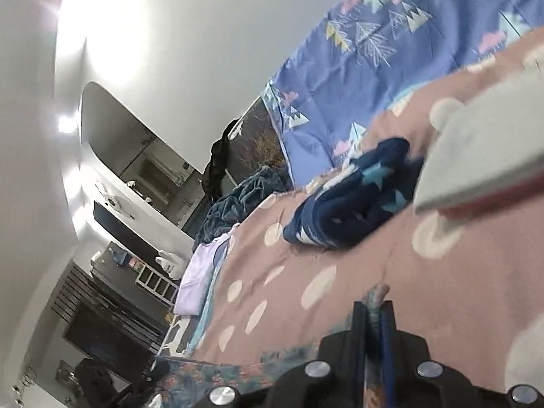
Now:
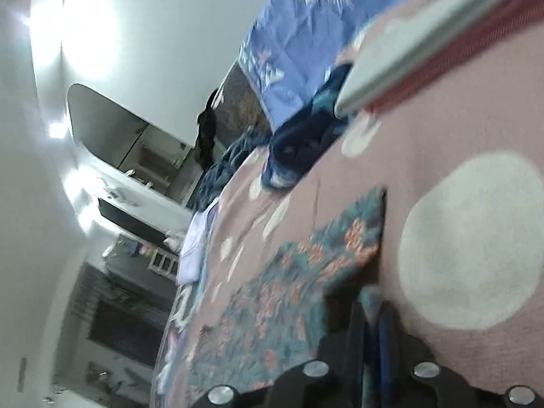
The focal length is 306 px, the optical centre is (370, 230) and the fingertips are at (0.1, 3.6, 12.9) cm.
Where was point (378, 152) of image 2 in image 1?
[461, 266]
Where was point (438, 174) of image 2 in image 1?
[534, 310]
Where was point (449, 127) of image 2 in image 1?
[543, 266]
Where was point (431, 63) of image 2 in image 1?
[520, 188]
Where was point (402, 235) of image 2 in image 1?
[506, 360]
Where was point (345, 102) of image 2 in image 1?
[427, 203]
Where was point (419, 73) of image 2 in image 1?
[505, 194]
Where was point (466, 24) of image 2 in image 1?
out of view
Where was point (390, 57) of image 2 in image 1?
[480, 173]
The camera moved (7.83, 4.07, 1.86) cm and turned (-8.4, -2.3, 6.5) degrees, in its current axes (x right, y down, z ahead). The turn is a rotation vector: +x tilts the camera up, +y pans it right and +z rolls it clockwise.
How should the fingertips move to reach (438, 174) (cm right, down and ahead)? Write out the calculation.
Same point in image 1: (534, 310)
Lens distortion: too large to triangulate
Depth: about 14.9 cm
Right of the camera = (x - centre x) * depth / focal length = (438 - 370) * 14.9 / 306 = 3.3 cm
Down from the camera = (y - centre y) * depth / focal length = (174 - 230) * 14.9 / 306 = -2.7 cm
From the fingertips = (right, down, depth) - fingertips = (3.3, -2.7, 14.9) - (0.1, 3.6, 12.9) = (3.2, -6.3, 2.0) cm
Is that point where the fingertips would close? no
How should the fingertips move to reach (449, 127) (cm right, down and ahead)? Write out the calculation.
Same point in image 1: (543, 266)
Lens distortion: too large to triangulate
Depth: about 15.9 cm
Right of the camera: about 4.4 cm
Down from the camera: about -5.7 cm
From the fingertips = (right, down, depth) - fingertips = (4.4, -5.7, 15.9) - (0.1, 3.6, 12.9) = (4.3, -9.3, 3.0) cm
Is that point where the fingertips would close? no
